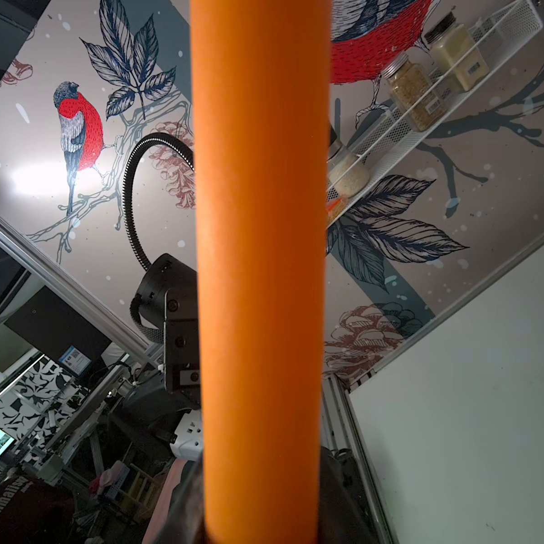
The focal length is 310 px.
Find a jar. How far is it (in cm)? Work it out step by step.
Location: (450, 40)
Edges: (434, 26), (479, 79)
Size in pixels = √((479 − 434)² + (79 − 26)²) = 70 px
True size ≈ 10.5 cm
Depth = focal length × true size ÷ size in pixels = 310 × 10.5 ÷ 70 = 46.5 cm
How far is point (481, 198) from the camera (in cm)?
64.5
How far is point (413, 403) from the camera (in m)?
0.561
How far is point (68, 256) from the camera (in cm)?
70.9
